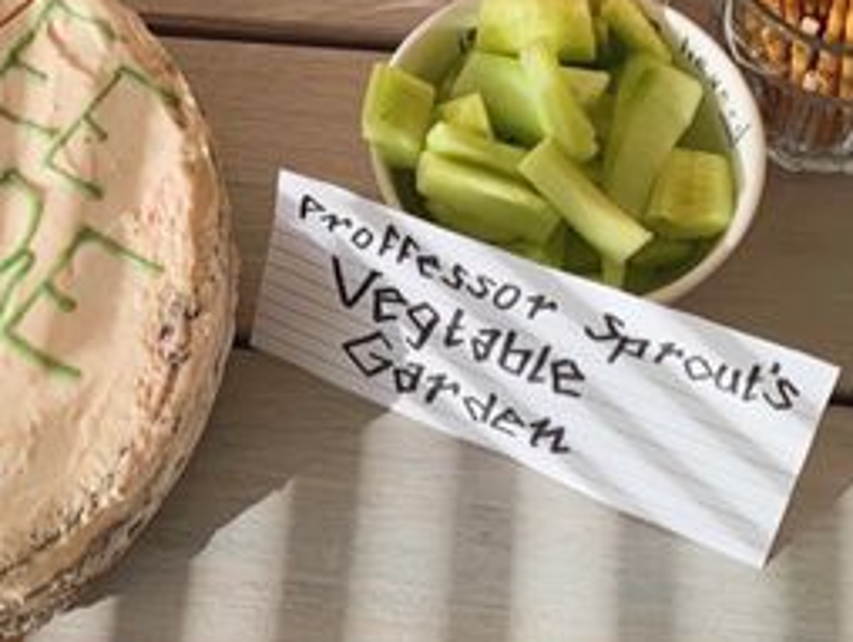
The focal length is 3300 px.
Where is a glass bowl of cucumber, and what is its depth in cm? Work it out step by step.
Pixel: (572, 132)
Endpoints: (371, 78), (764, 186)
Size in pixels = √((764 - 371)² + (186 - 78)²) = 408 px
Actual size ≈ 13.0 cm
Depth = focal length · actual size / size in pixels = 3300 · 13.0 / 408 = 105.1 cm
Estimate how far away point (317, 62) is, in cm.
116.6
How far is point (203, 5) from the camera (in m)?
1.19
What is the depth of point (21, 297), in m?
1.03
